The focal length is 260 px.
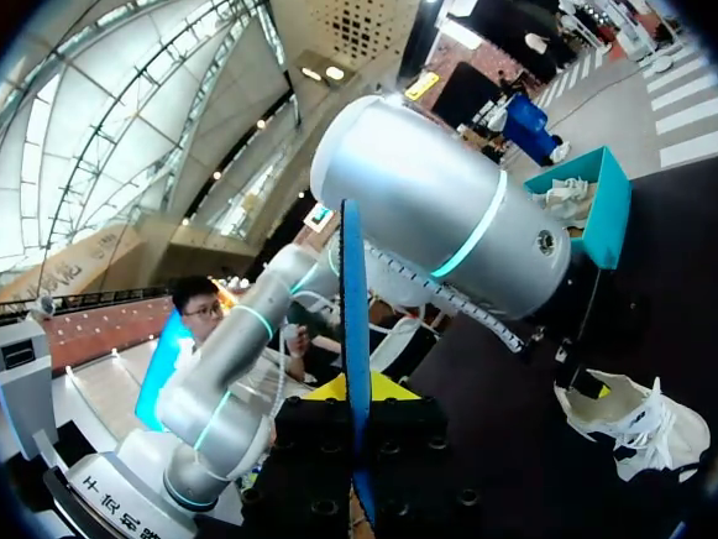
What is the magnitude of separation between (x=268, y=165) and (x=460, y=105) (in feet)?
16.91

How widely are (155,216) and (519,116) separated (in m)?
6.24

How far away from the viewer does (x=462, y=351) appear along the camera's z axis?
0.72m

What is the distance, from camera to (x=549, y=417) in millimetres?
308

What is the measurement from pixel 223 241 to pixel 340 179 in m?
7.30

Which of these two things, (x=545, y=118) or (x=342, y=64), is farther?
(x=342, y=64)

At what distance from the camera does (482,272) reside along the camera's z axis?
15.2 centimetres

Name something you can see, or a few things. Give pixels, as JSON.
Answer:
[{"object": "shoe", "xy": [635, 425]}, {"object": "insole", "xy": [352, 308]}]

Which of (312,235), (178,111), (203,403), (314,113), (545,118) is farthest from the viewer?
(312,235)

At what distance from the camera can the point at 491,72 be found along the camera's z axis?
15.389ft

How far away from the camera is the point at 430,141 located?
0.14m

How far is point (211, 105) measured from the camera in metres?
3.64

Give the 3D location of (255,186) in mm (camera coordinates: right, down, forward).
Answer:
(-2755, -2228, 6294)

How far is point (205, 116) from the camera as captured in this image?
3703 millimetres

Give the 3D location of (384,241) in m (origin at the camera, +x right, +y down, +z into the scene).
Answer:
(0.017, -0.018, 0.166)

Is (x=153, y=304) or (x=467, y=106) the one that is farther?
(x=467, y=106)

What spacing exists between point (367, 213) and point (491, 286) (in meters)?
0.09

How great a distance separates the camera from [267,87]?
4.48m
